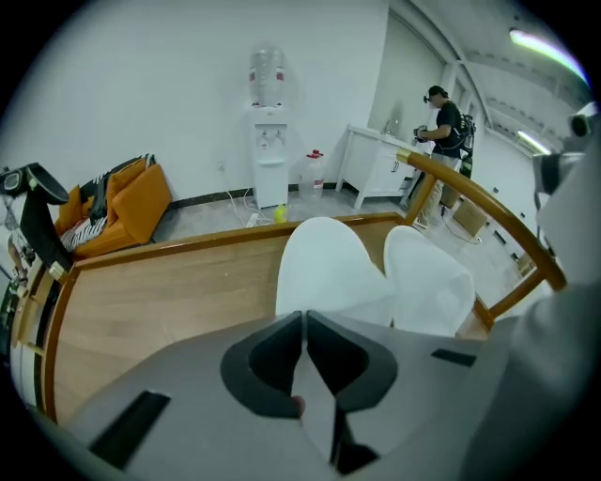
What depth would a depth sensor at the camera report for pixel x=197, y=200? Reply in plain English. -> Seen from the camera, pixel x=197, y=200 lies at a depth of 127.2 cm.
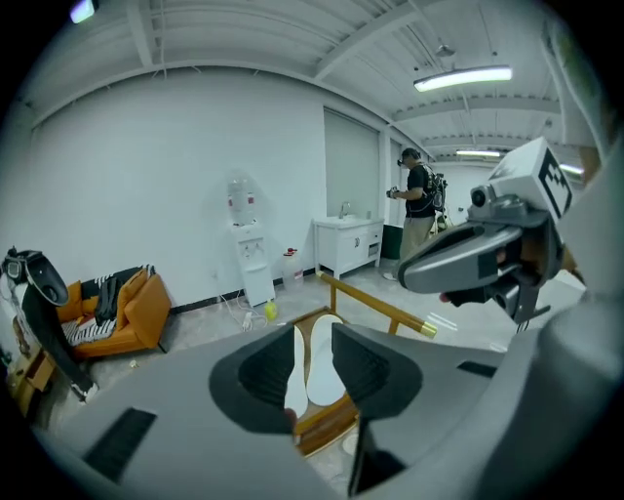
What depth would a depth sensor at the camera report for pixel x=388, y=324? Reply in plain English. -> Seen from the camera, pixel x=388, y=324 lies at a depth of 117.7 cm.
